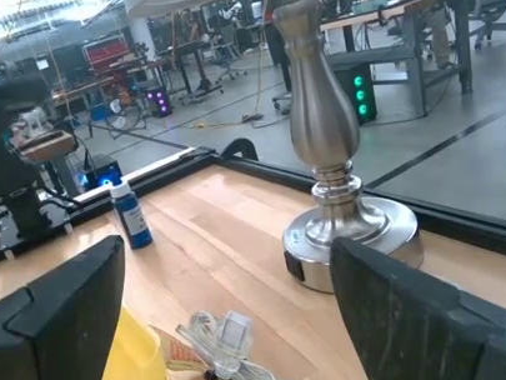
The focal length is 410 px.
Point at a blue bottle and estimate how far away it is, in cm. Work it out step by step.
Location: (125, 200)
Opposite edges: (118, 185), (142, 246)
Apparent size = √((142 - 118)² + (246 - 185)²) = 66 px
True size ≈ 9.5 cm
Distance from the camera = focal length × true size / apparent size = 410 × 9.5 / 66 = 59.0 cm
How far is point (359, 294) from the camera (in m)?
0.092
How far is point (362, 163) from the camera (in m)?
2.493
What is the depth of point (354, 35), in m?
3.412
